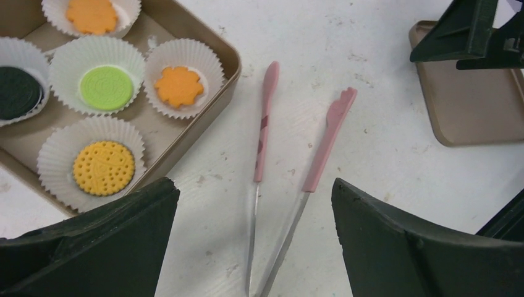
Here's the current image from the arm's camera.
Q1. Which word wrongly describes where the dark cookie at (20, 86) is relative to the orange cookie at (179, 86), right or left?
1: right 2: left
A1. 1

Q2. If someone who confuses left with right were asked to point at the object on the left here, which would they point at, the orange cookie at (179, 86) or the dark cookie at (20, 86)?
1: the dark cookie 2: the orange cookie
A2. 2

